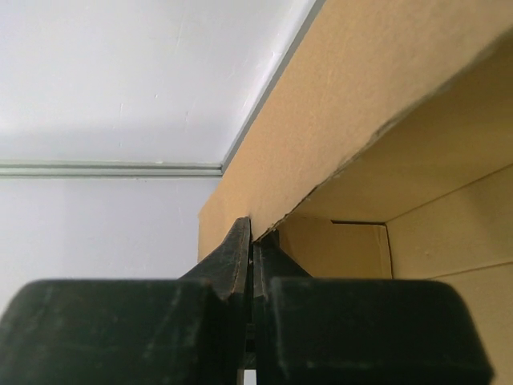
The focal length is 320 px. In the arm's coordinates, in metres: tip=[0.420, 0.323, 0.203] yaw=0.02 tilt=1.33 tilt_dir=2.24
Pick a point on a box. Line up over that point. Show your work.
Box: pixel (412, 74)
Going straight down, the gripper lands at: (500, 219)
Offset right in the image: about 0.089 m (measured parallel to the ground, though from here the point appears left of the landing spot)
Offset up in the image: about 0.043 m
Image right, in the arm's axes = (cos(yaw), sin(yaw)) = (cos(0.02), sin(0.02)) = (1.000, 0.020)
Image up, in the arm's axes = (-sin(yaw), cos(yaw)) = (-0.020, 1.000)
Move = offset right * image right + offset up * image up = 0.089 * (1.000, 0.020) + 0.043 * (-0.020, 1.000) = (0.088, 0.045) m
Goal = tip + move = (0.420, 0.323) + (0.088, 0.045) = (0.508, 0.368) m
Length of the move = sqrt(0.088^2 + 0.045^2) = 0.099 m
Lined up already (within 0.02 m)? 0.099 >= 0.02, so no
